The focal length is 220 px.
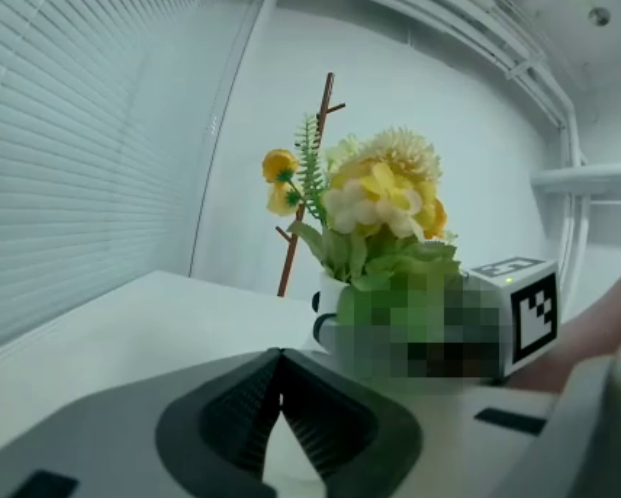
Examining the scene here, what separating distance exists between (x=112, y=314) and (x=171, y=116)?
0.62m

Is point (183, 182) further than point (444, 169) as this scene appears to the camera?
No

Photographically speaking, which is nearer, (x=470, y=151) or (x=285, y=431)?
(x=285, y=431)

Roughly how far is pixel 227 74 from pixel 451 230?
192.6 cm

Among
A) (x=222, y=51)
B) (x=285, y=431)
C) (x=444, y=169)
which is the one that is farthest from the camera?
(x=444, y=169)

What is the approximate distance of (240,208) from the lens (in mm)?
1360

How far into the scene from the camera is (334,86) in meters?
1.37

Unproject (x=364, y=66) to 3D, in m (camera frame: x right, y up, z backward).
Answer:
(0.467, 1.400, -1.389)

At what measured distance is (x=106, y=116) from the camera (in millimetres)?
297

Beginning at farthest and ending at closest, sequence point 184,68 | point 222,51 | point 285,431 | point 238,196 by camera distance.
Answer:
point 238,196 → point 222,51 → point 184,68 → point 285,431

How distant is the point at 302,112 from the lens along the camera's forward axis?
1.35 m

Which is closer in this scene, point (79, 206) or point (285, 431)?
point (285, 431)

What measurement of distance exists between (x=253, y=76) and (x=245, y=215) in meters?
1.01

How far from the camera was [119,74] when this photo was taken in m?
0.28

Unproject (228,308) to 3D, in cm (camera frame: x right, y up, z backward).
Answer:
(-22.1, -16.6, -56.4)

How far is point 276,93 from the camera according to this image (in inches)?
51.30

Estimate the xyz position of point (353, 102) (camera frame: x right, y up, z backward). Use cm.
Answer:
(33.8, 105.4, -140.9)

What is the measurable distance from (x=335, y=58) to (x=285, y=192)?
5.898 ft

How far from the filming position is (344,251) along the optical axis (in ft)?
0.58

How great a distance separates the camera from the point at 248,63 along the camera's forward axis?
111.3 centimetres

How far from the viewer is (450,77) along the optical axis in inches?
60.28

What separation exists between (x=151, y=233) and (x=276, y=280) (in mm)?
950

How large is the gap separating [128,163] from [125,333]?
1.371 ft
